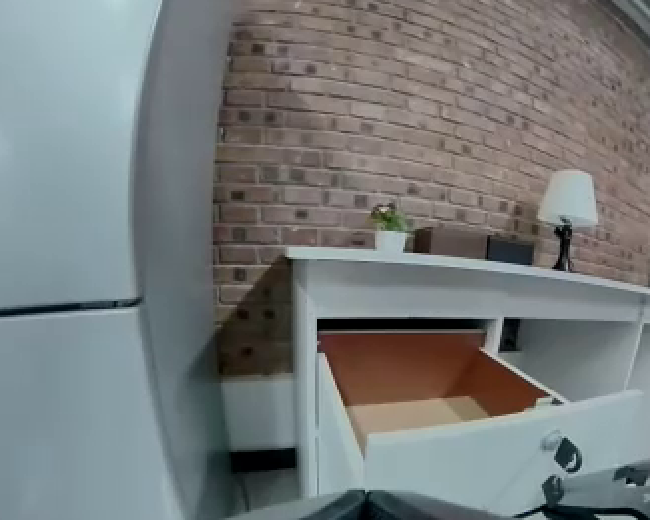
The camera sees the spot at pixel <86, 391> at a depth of 293 millimetres.
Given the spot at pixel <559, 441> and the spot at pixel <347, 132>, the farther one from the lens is the spot at pixel <347, 132>.
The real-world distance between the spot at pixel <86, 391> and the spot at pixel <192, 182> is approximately 427 millimetres.
